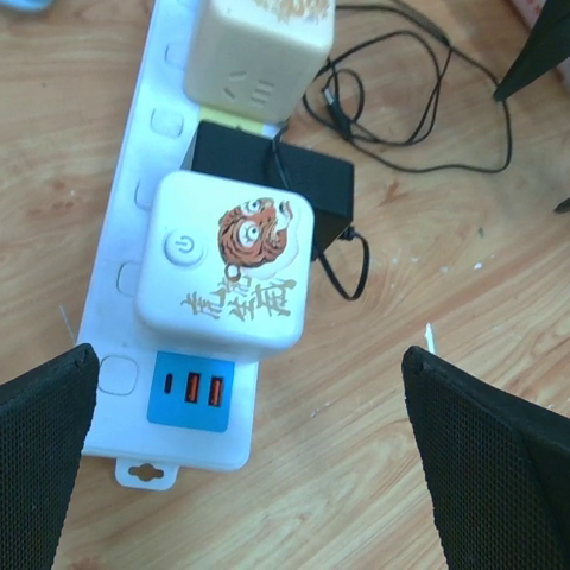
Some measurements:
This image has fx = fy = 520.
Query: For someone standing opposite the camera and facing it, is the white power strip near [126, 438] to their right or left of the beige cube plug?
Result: right
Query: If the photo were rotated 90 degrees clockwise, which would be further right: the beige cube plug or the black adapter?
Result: the beige cube plug
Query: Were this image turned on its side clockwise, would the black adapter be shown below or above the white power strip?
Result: below
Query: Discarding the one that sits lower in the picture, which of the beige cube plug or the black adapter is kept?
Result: the beige cube plug
